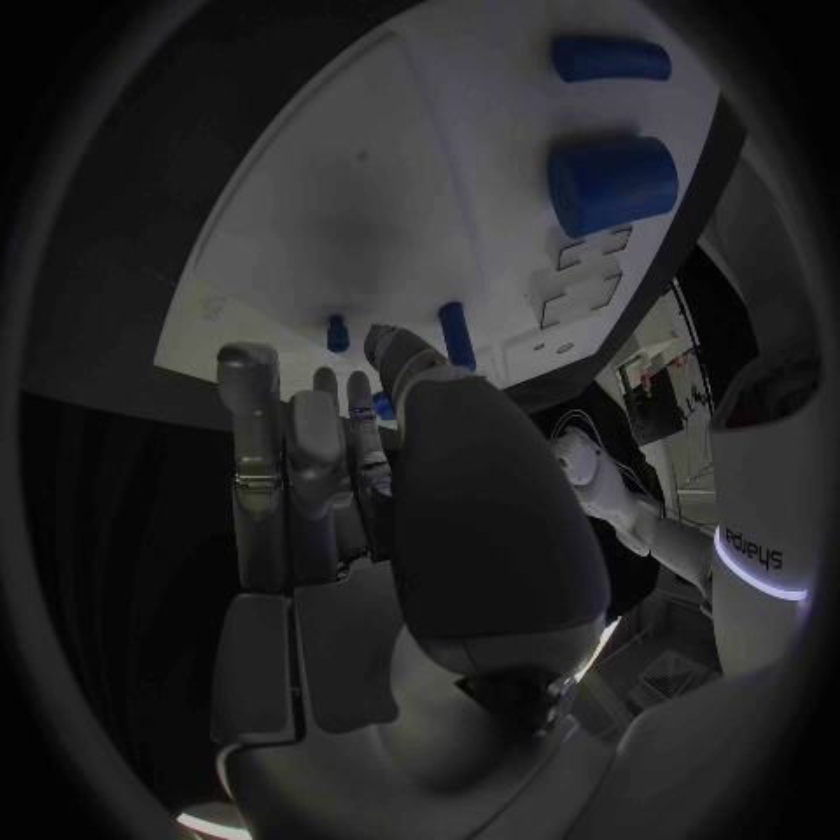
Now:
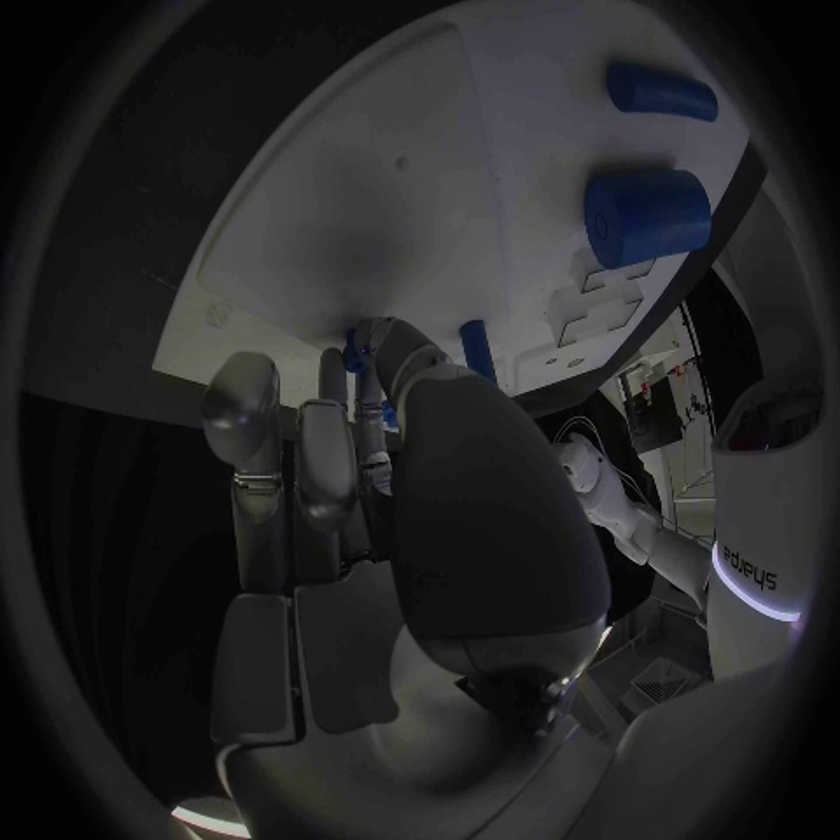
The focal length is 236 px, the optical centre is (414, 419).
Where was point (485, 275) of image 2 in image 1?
[457, 257]
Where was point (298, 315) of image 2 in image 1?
[286, 303]
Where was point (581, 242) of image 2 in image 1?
[551, 219]
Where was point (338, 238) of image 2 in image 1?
[317, 229]
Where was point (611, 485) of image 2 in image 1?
[610, 477]
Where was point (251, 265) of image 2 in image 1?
[242, 256]
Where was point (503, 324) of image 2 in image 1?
[483, 307]
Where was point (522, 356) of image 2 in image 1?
[508, 342]
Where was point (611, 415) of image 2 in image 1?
[611, 409]
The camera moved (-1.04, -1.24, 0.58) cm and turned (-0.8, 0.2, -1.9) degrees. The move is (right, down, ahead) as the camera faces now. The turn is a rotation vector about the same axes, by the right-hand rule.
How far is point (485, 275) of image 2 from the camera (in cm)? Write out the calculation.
Match in image 1: (457, 257)
Lens distortion: too large to triangulate
Depth by eye ≈ 10.6 cm
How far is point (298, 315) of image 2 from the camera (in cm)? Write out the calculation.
Match in image 1: (286, 303)
Lens distortion: too large to triangulate
Depth by eye ≈ 9.9 cm
